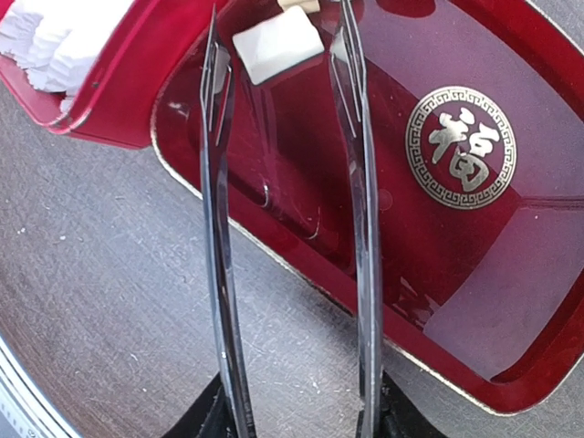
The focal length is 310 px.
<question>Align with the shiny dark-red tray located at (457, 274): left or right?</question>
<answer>right</answer>
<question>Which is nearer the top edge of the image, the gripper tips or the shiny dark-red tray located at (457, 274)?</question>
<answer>the shiny dark-red tray located at (457, 274)</answer>
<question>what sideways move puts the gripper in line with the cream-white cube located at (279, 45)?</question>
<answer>left 0.9 cm</answer>
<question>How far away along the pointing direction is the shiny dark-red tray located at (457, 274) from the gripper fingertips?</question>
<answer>about 4.2 cm</answer>
